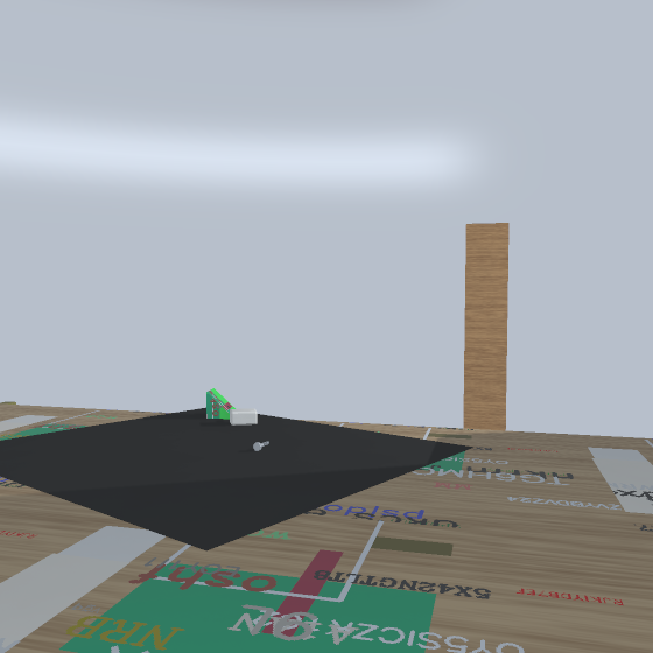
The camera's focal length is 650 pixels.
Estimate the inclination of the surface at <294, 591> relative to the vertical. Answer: Approximately 90 deg
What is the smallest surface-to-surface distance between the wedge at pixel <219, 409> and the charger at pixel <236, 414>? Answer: Approximately 9 millimetres
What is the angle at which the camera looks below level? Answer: Approximately 2 deg
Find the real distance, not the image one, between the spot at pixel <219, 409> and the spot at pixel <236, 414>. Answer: Approximately 59 millimetres
